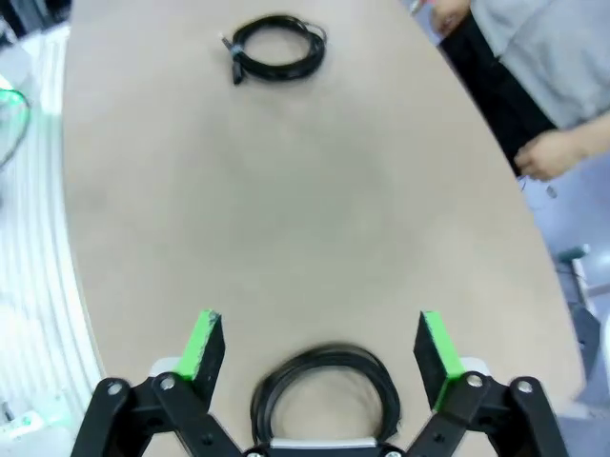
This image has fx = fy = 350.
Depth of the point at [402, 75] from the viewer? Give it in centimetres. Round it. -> Approx. 47 cm
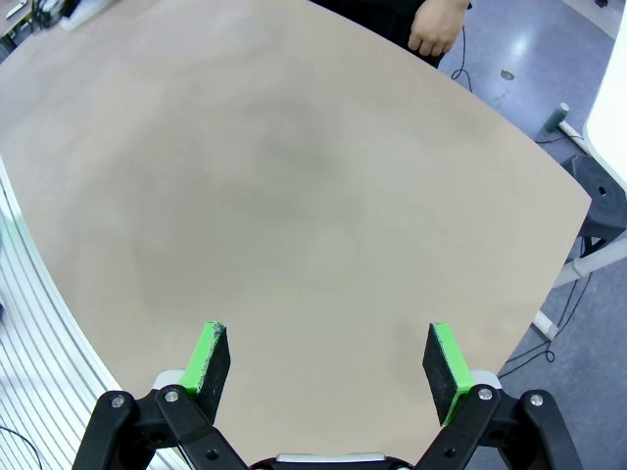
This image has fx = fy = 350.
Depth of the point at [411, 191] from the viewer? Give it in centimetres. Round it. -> Approx. 41 cm
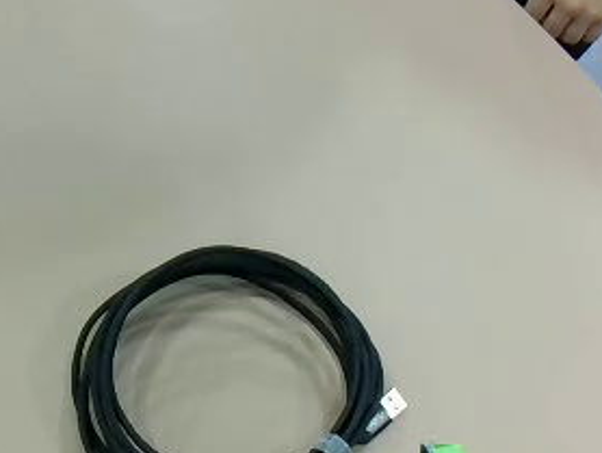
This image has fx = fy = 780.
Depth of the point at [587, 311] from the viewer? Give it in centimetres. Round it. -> Approx. 47 cm
